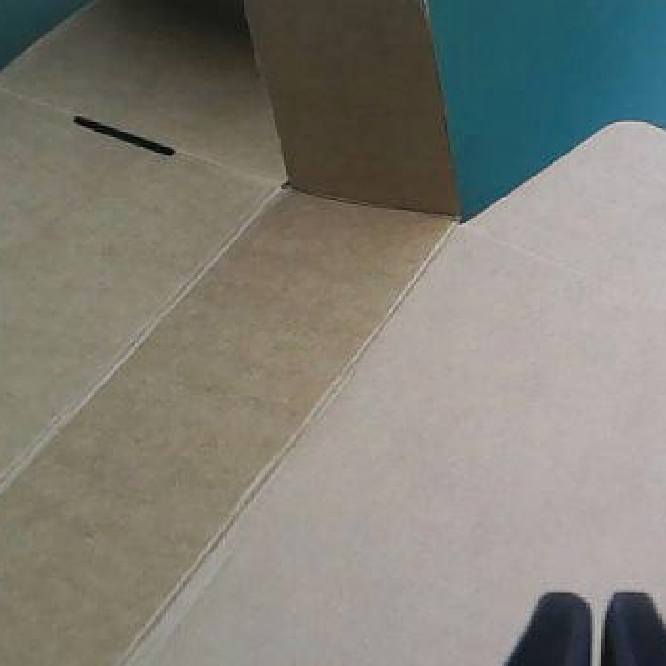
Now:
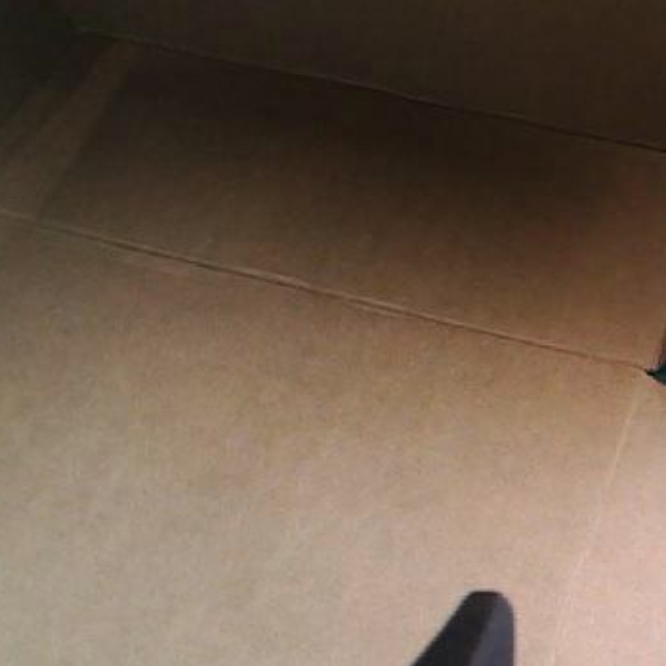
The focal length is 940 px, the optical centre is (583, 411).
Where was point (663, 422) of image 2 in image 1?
out of view
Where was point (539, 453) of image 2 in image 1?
out of view
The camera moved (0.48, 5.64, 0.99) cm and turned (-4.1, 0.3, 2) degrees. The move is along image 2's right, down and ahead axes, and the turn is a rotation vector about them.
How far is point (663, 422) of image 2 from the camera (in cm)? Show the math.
Same point in image 1: out of view, so can't triangulate
Estimated depth ≈ 29.8 cm
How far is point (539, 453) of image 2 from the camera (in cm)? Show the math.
Same point in image 1: out of view, so can't triangulate
Estimated depth ≈ 29.3 cm
